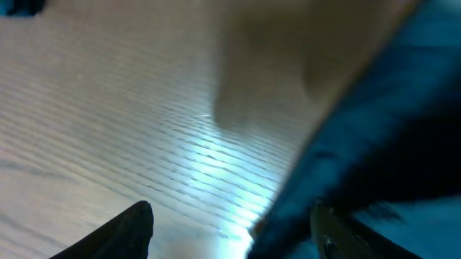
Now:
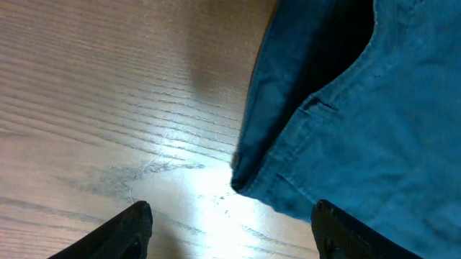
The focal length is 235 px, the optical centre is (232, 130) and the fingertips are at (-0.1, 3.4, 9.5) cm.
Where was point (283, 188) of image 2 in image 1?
out of view
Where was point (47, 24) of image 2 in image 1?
[97, 72]
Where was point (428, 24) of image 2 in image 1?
out of view
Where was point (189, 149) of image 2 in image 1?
[225, 217]
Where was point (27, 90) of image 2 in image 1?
[69, 134]
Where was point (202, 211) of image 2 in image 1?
out of view
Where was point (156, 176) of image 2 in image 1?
[187, 240]
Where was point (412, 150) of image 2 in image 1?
out of view
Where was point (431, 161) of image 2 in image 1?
out of view
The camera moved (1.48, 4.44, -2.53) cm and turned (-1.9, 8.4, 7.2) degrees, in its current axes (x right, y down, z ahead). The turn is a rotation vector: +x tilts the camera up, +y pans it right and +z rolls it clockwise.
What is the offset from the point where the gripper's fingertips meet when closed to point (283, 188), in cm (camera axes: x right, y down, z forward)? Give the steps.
Match in image 1: out of view, so can't triangulate
Estimated depth ≈ 21.5 cm
Right of the camera = (x − centre x) × depth ÷ focal length = (283 − 232) × 21.5 ÷ 235 = 4.7 cm
Down from the camera = (y − centre y) × depth ÷ focal length = (188 − 130) × 21.5 ÷ 235 = 5.3 cm
Offset = (right, down, depth) − fingertips = (4.7, 5.3, 21.5) − (-0.1, 3.4, 9.5) = (4.8, 1.9, 12.0) cm
If I closed now, would that point be between the fingertips? no
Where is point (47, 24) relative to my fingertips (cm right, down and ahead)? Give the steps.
Match in image 1: (97, 72)
Lens distortion: small
With the camera's turn undone = (97, 72) rotated by (1.9, -8.4, -7.2) degrees = (37, 79)
Parallax in y = 79 − 24 = 55 px
Pixels from centre = 79 − 130 = -51 px
Depth = (focal length × move down − pixels from centre × move ahead) ÷ parallax = (235 × 4.44 − (-51) × (-2.53)) ÷ 55 = (1043.4 − 129.03) ÷ 55 = 914.37 ÷ 55 = 16.6 cm
Right of the camera ≈ -13.2 cm
Down from the camera ≈ -7.6 cm
Offset = (right, down, depth) − fingertips = (-13.2, -7.6, 16.6) − (-0.1, 3.4, 9.5) = (-13.1, -11.0, 7.1) cm
If I closed now, would that point be between the fingertips? no
